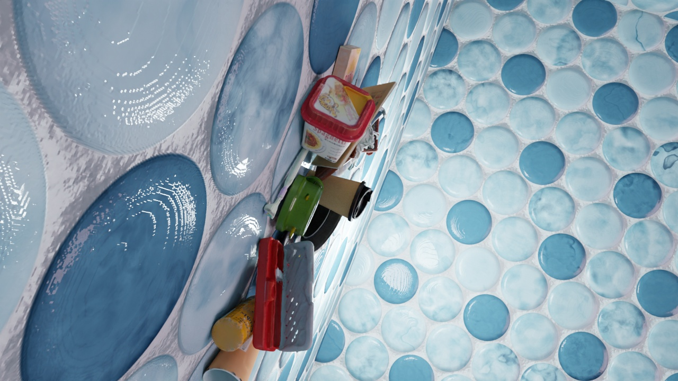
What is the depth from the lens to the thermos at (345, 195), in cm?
105.9
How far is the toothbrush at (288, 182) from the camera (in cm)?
89.5
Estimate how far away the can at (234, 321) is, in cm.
87.0
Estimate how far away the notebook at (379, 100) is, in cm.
99.7
